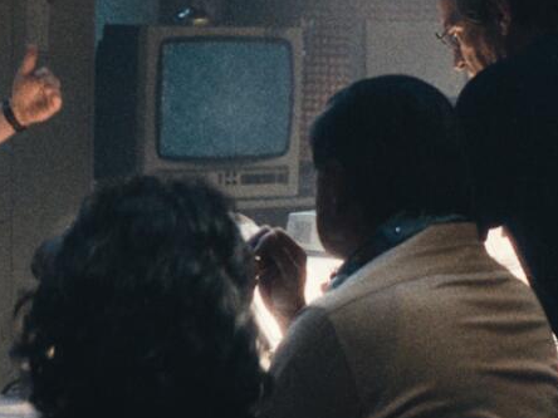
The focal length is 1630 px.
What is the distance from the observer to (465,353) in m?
1.73

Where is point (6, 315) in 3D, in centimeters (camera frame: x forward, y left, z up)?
(439, 74, -29)

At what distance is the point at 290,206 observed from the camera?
16.4ft

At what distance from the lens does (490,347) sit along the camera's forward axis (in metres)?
1.76

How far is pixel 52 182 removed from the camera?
14.9ft

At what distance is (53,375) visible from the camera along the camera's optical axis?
53.3 inches

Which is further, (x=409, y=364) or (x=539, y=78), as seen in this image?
(x=539, y=78)

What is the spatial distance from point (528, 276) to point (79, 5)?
7.85 ft

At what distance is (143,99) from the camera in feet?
14.9

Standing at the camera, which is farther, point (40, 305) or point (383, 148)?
point (383, 148)

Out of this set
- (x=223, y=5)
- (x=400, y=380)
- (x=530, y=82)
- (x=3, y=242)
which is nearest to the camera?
(x=400, y=380)

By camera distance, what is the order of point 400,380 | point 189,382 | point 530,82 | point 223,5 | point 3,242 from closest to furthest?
point 189,382
point 400,380
point 530,82
point 3,242
point 223,5

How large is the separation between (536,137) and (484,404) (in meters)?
0.70

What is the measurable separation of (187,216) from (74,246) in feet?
0.34

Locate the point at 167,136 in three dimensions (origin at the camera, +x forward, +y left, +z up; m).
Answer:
(4.61, 0.32, 0.21)

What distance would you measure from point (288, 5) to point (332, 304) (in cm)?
473

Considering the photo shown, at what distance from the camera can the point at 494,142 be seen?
235 cm

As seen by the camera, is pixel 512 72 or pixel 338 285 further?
pixel 512 72

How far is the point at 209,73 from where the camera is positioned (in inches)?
185

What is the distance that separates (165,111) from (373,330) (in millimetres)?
2978

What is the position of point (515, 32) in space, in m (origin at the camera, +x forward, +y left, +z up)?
(2.57, -0.37, 0.28)

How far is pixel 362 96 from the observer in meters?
1.81

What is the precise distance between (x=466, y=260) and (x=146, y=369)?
569mm
